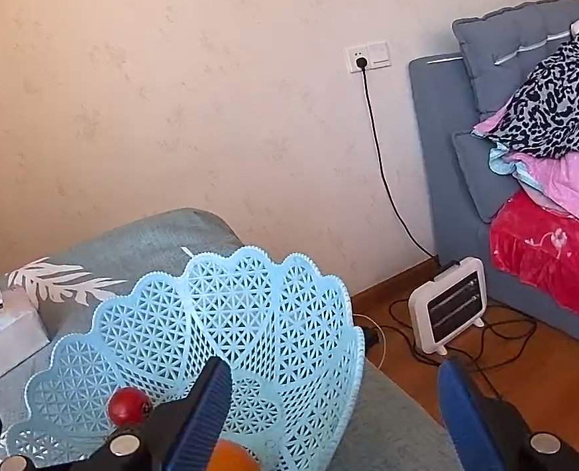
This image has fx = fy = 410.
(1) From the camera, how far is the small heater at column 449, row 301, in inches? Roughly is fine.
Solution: 47
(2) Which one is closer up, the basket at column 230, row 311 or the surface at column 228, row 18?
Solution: basket at column 230, row 311
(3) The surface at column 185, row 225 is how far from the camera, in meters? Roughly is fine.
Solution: 0.53
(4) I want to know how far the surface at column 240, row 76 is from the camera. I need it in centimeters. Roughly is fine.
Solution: 116
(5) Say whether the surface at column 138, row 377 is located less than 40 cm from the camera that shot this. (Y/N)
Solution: Y
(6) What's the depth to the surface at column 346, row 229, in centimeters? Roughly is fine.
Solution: 143
